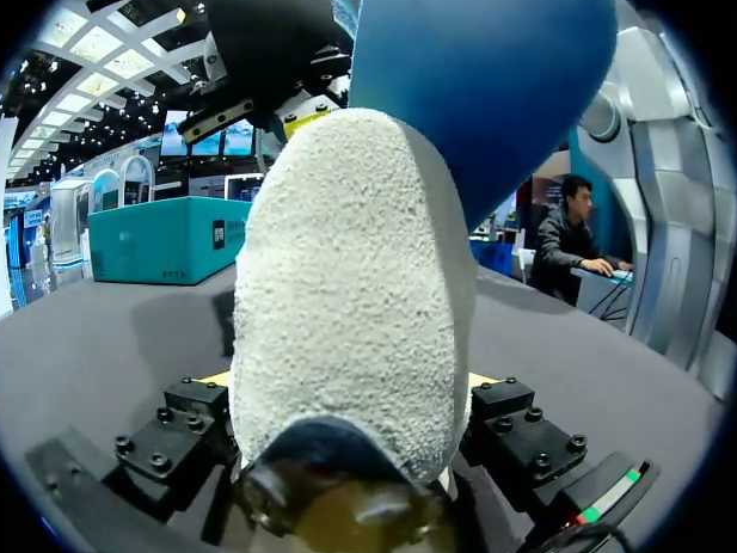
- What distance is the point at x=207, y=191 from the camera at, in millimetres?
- Approximately 4359 mm.
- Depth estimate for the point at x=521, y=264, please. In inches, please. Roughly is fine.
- I'd estimate 61 in.
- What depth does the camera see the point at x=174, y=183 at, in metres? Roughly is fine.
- Somewhere near 4.02 m.
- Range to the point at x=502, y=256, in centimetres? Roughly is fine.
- Depth: 251 cm.
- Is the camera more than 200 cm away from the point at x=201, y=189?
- Yes
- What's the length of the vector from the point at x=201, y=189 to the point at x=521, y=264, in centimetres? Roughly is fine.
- Best guess: 566 cm.
